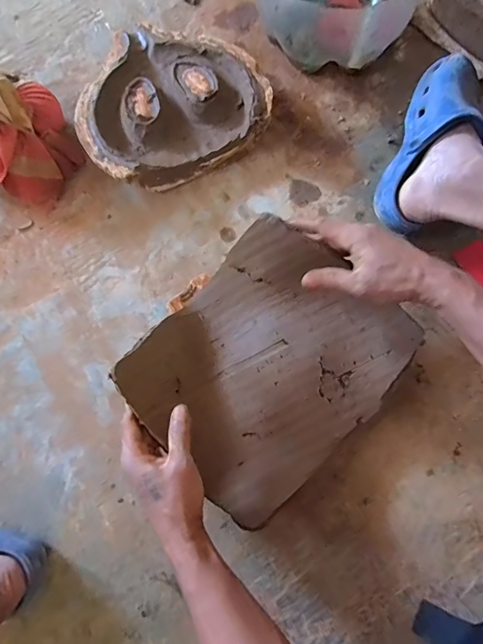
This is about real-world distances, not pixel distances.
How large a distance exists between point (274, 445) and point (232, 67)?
541 millimetres

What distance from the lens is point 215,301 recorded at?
0.519m

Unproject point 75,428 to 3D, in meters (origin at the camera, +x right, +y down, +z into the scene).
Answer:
(-0.215, 0.139, 0.536)

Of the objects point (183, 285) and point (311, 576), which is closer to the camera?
point (311, 576)

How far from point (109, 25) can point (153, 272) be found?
45.8cm

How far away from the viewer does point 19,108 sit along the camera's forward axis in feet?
1.801

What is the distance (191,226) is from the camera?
0.602m

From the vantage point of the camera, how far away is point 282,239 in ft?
1.503

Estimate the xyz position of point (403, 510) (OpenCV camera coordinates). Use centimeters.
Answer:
(19.9, 23.1, 50.6)

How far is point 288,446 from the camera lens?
18.77 inches

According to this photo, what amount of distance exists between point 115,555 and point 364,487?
1.028 feet

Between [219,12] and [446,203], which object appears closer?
[446,203]

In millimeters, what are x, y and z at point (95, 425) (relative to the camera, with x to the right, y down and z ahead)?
(-190, 134, 537)

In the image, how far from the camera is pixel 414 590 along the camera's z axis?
0.480 metres

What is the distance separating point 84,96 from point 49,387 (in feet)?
1.388

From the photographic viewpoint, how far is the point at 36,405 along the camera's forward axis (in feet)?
1.782

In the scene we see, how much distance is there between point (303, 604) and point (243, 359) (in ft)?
0.960

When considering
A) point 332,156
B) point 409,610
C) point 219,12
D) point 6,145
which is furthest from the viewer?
point 219,12

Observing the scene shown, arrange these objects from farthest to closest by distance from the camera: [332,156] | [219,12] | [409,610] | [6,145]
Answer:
1. [219,12]
2. [332,156]
3. [6,145]
4. [409,610]

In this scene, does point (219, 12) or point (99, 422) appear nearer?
point (99, 422)

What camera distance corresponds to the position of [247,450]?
0.468 meters

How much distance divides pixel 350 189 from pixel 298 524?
47.2 centimetres

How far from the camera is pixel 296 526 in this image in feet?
1.648
